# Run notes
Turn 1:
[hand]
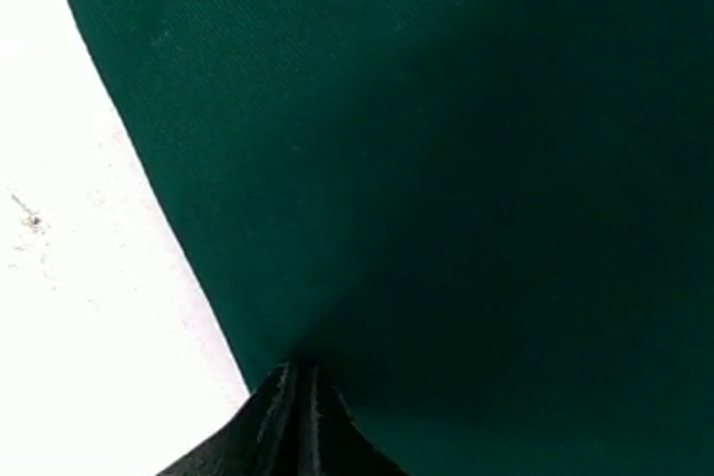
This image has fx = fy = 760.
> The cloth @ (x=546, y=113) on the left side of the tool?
No
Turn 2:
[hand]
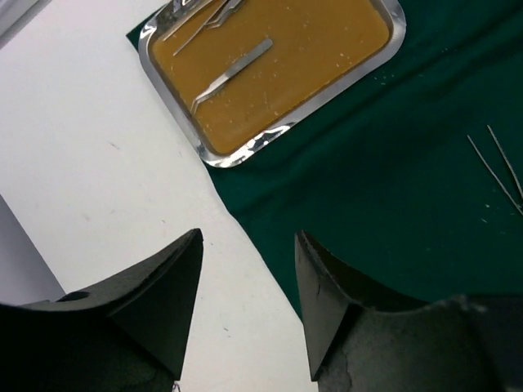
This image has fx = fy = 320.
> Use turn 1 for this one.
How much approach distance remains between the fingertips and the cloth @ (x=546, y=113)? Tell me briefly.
Something like 0.8 centimeters.
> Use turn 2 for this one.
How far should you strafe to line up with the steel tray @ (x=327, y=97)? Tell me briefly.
7.3 centimeters to the right, roughly.
